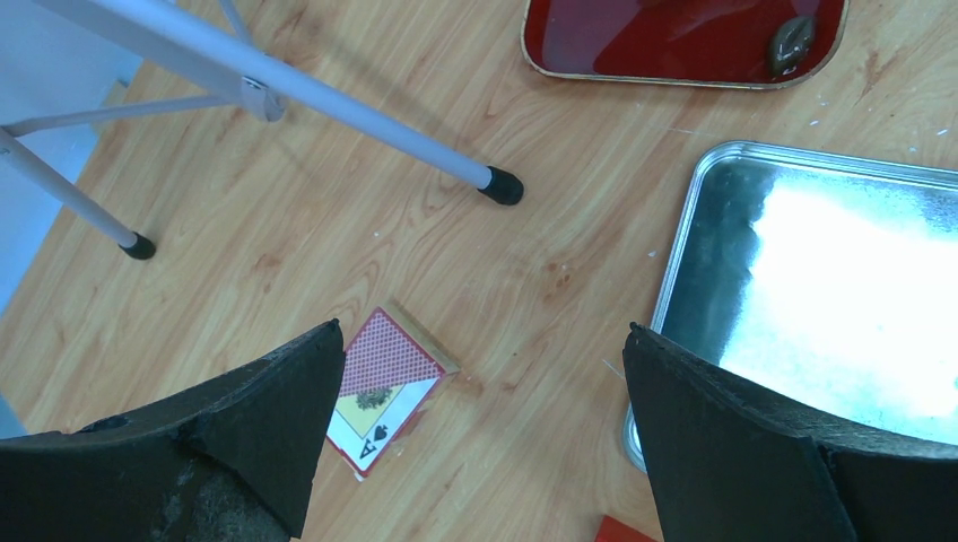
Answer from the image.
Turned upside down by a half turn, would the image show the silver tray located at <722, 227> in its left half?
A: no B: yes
B
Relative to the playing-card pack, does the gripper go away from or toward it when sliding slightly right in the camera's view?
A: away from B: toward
A
